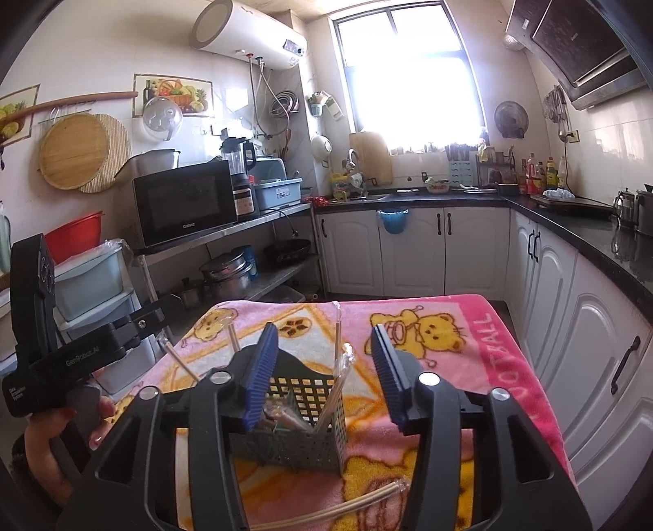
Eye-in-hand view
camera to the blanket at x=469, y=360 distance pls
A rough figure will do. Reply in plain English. The camera is separated from the blanket at x=469, y=360 by 38 cm.
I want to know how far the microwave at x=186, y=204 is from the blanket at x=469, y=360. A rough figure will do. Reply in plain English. The 3D distance between the microwave at x=186, y=204 and the blanket at x=469, y=360 comes to 97 cm.
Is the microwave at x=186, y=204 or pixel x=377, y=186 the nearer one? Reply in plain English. Of the two, the microwave at x=186, y=204 and pixel x=377, y=186, the one nearest the camera is the microwave at x=186, y=204.
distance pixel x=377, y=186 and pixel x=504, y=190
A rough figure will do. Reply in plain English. Pixel x=377, y=186 and pixel x=504, y=190 are 101 cm apart.
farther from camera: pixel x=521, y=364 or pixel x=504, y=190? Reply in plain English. Of pixel x=521, y=364 and pixel x=504, y=190, the more remote from the camera is pixel x=504, y=190.
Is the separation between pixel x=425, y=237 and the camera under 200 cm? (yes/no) yes
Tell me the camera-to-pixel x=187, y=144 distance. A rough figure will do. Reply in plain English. From the lens, pixel x=187, y=144 is about 116 cm away.
